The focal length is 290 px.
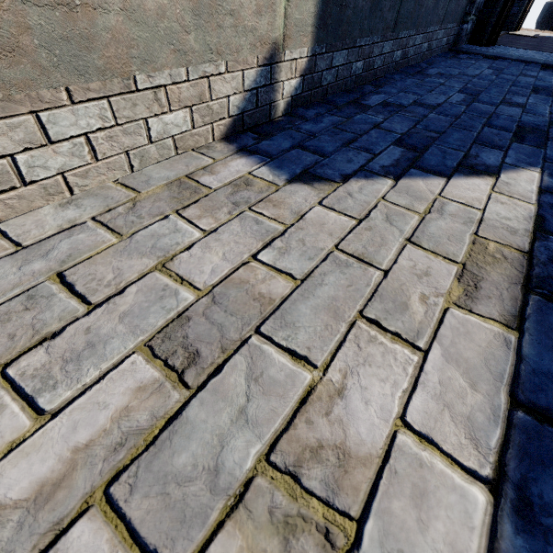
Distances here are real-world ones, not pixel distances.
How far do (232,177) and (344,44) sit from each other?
2.55m

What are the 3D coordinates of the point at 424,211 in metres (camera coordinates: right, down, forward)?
(0.94, -0.41, 1.86)

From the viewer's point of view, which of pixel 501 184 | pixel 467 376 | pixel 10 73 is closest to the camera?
pixel 467 376

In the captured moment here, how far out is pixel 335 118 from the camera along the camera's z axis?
115 inches

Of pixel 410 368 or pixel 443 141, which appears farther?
pixel 443 141

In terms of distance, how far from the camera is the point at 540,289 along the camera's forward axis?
136cm

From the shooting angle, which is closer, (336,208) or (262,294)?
(262,294)

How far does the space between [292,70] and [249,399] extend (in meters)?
2.97

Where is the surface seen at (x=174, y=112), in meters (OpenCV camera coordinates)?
(-0.68, -1.10, 1.98)

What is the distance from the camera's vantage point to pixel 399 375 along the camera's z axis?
3.40 feet

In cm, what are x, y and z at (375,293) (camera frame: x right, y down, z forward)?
(44, 7, 130)

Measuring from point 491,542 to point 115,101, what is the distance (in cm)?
238

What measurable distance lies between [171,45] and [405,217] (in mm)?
1731

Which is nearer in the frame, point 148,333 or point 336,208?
point 148,333

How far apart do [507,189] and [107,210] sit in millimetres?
2637

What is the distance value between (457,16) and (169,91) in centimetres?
793

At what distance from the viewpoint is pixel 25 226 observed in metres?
1.47

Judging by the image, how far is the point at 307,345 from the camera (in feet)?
3.54

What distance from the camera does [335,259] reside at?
4.73ft

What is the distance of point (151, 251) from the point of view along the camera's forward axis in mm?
1411

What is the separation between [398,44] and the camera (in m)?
4.50

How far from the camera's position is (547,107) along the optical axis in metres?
3.79

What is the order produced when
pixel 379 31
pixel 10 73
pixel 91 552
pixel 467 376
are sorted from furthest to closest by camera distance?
pixel 379 31 → pixel 10 73 → pixel 467 376 → pixel 91 552
